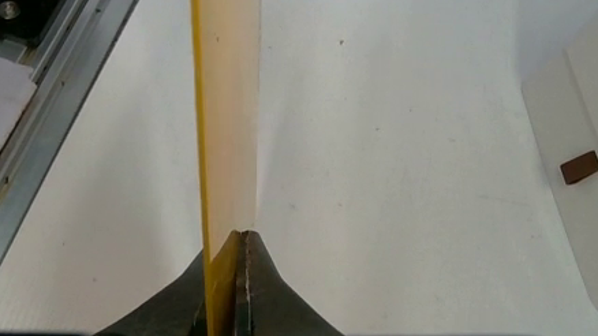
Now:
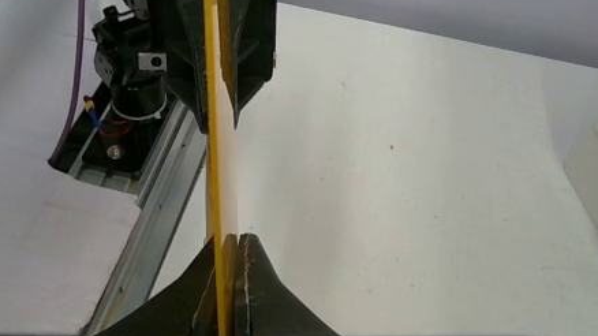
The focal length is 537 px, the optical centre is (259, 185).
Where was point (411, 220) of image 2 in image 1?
[350, 130]
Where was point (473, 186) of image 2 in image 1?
[423, 98]
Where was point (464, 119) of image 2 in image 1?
[427, 19]
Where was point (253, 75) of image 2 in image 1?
moved
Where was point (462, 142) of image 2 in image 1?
[419, 46]
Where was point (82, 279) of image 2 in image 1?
out of view
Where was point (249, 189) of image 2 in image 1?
[170, 74]
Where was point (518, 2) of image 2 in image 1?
out of view
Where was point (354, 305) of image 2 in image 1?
[274, 221]
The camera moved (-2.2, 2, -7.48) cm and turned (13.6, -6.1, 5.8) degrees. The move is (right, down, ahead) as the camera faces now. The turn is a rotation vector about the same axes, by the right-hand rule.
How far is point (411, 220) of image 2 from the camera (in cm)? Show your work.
Match in image 1: (350, 130)
Lens distortion: small
Corrected for the turn = (350, 130) rotated by (-13.6, 6.1, -5.8) degrees = (411, 246)
Disparity in y = 246 − 220 = 26 px
Pixels from centre = 246 − 185 = 61 px
Depth = (focal length × move down − pixels from centre × move ahead) ÷ disparity = (537 × 2 − 61 × (-7.48)) ÷ 26 = (1074 − (-456.28)) ÷ 26 = 1530.28 ÷ 26 = 58.9 cm
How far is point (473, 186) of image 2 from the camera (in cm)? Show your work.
Match in image 1: (423, 98)
Lens distortion: small
Corrected for the turn = (423, 98) rotated by (-13.6, 6.1, -5.8) degrees = (482, 206)
Disparity in y = 206 − 186 = 20 px
Pixels from centre = 206 − 185 = 21 px
Depth = (focal length × move down − pixels from centre × move ahead) ÷ disparity = (537 × 2 − 21 × (-7.48)) ÷ 20 = (1074 − (-157.08)) ÷ 20 = 1231.08 ÷ 20 = 61.6 cm
